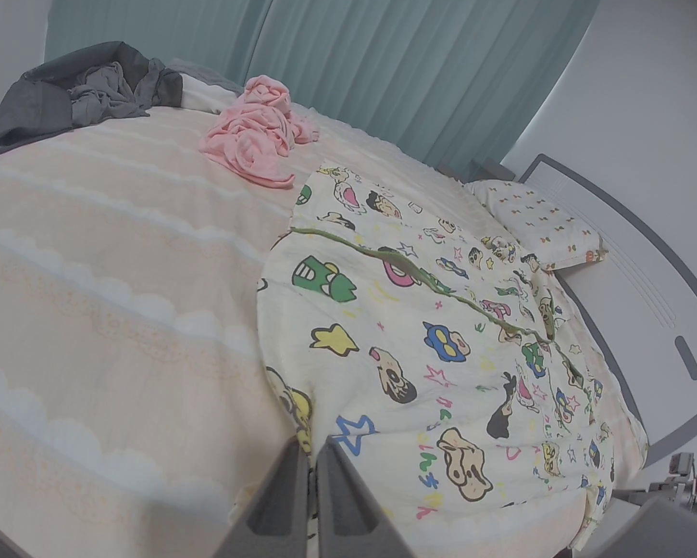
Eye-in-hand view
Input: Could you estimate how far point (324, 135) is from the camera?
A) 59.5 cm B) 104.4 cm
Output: A) 59.5 cm
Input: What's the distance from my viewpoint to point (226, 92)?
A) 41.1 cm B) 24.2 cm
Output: A) 41.1 cm
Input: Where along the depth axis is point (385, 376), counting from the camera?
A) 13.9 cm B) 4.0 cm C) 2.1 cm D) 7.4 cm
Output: A) 13.9 cm
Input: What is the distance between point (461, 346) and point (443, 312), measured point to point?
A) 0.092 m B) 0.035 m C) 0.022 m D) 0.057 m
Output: B) 0.035 m
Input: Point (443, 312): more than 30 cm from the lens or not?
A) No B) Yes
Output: A) No
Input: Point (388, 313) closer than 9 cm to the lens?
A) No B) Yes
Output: A) No
